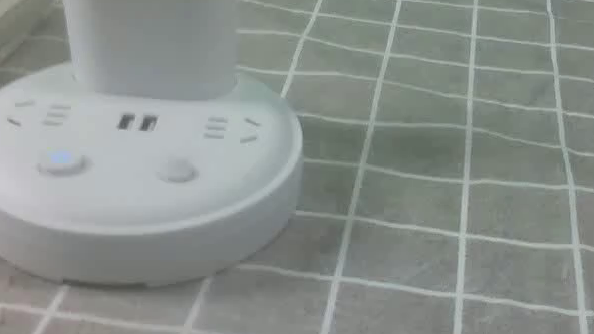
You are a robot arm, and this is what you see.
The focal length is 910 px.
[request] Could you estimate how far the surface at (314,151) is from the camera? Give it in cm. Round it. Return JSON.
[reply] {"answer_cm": 42}
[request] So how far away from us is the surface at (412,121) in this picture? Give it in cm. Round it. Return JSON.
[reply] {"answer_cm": 44}
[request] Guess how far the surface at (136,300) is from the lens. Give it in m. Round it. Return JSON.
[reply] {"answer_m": 0.33}
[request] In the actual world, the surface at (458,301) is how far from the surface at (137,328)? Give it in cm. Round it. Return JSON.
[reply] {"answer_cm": 12}
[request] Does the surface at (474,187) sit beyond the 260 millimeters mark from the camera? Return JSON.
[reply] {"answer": true}
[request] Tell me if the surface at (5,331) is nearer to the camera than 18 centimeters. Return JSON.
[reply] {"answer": false}
